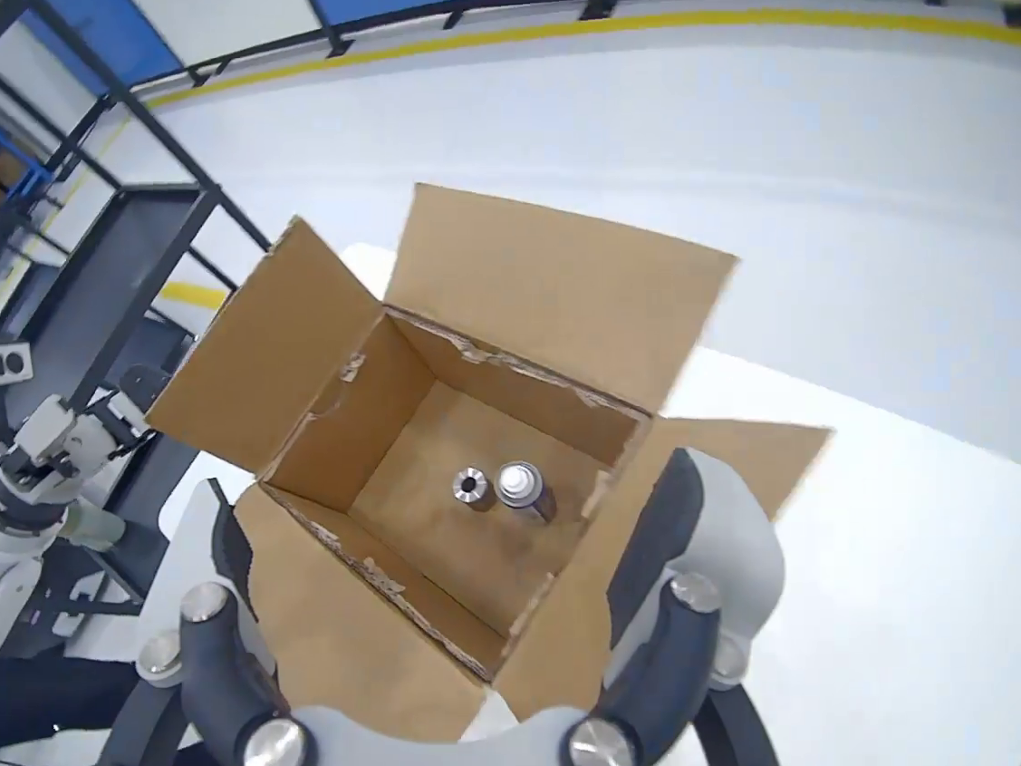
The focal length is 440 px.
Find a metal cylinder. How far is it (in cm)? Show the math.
Position in the image: (522, 489)
Opposite edges: (519, 510), (537, 469)
Size in pixels = sqrt((537 - 519)^2 + (510 - 469)^2) = 45 px
Actual size: about 4.2 cm
Distance from the camera = focal length * actual size / size in pixels = 440 * 4.2 / 45 = 41.1 cm
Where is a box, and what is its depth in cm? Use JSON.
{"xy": [534, 334], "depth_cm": 37.4}
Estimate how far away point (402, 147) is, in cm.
193.2
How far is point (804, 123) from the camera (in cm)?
125.3
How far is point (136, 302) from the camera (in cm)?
65.0
